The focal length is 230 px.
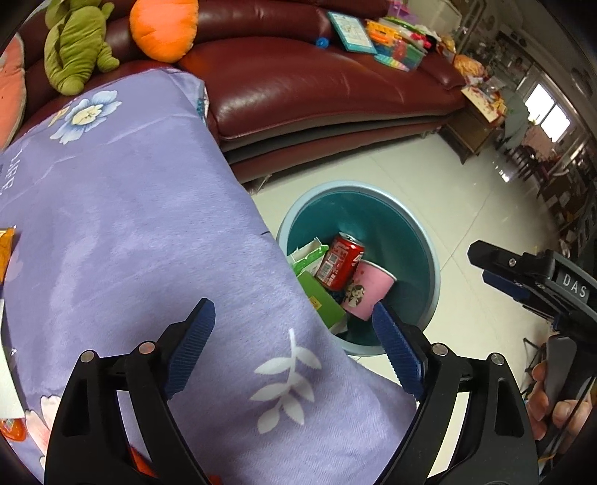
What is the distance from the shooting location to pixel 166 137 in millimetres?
206

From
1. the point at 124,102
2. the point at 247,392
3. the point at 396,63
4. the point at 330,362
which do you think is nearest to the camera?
the point at 247,392

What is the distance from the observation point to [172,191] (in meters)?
0.179

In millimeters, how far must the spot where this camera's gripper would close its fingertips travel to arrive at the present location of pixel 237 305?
44

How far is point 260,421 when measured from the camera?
0.118 metres

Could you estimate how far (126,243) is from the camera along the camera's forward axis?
0.490 feet

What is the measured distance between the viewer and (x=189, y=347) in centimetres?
8.2

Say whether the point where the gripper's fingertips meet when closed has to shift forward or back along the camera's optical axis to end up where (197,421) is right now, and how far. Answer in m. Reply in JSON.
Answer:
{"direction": "back", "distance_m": 0.022}

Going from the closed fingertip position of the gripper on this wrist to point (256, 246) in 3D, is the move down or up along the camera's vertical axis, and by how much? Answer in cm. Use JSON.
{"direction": "up", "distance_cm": 3.3}

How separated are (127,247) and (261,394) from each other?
0.483 ft

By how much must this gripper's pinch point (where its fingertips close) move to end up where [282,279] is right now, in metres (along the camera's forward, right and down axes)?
(0.039, -0.007, -0.008)

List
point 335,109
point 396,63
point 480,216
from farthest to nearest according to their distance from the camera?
point 480,216
point 396,63
point 335,109

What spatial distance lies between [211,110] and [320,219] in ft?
1.040

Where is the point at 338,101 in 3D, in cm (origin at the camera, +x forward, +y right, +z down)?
(53.3, 12.7, -38.5)

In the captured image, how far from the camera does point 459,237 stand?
0.969 metres

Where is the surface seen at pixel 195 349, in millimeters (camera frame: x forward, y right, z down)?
(87, -42, 46)

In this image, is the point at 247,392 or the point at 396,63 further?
the point at 396,63

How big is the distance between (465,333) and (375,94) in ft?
3.328

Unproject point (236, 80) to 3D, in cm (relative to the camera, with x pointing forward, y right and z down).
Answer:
(43.0, -13.0, -38.2)

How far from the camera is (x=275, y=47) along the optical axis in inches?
23.48

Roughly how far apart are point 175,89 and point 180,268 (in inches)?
11.49

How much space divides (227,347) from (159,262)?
0.080 metres

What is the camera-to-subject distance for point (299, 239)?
348 mm

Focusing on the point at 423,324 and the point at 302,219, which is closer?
the point at 423,324

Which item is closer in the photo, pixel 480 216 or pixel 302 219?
pixel 302 219

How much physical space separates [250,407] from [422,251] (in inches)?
11.98

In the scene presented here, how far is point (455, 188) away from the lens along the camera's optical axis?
1160 mm
